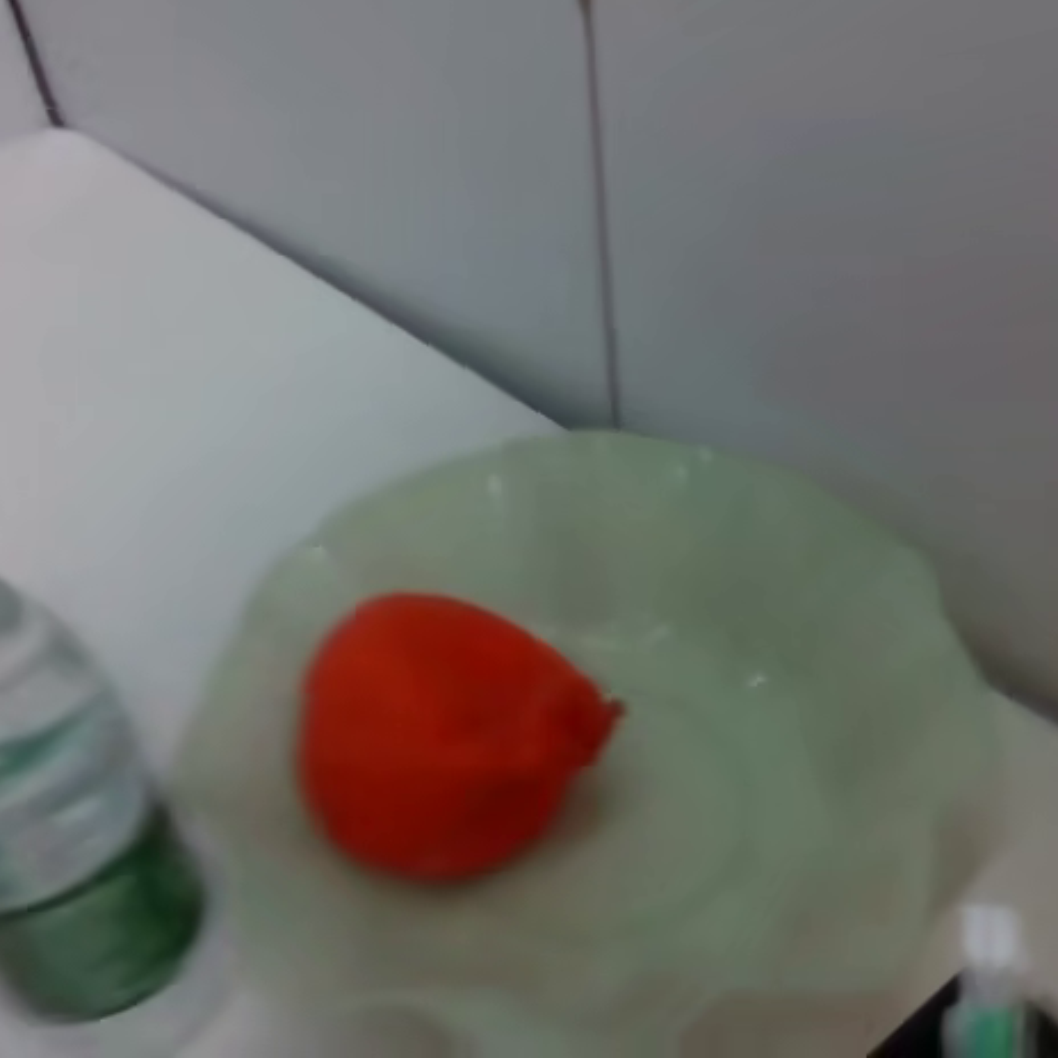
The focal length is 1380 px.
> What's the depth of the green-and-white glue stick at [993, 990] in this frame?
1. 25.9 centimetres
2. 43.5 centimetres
1. 25.9 centimetres
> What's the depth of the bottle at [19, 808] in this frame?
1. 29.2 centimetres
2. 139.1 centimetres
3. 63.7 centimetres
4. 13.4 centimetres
1. 29.2 centimetres
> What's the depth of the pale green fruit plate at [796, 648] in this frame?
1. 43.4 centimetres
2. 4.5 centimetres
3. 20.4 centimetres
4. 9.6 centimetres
1. 43.4 centimetres
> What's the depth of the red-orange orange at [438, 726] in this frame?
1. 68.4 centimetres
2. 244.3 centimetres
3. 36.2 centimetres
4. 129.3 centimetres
3. 36.2 centimetres
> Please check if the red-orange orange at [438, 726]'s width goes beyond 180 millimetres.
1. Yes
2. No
2. No
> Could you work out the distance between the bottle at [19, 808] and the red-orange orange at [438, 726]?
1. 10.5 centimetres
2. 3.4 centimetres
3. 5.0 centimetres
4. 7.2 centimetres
1. 10.5 centimetres
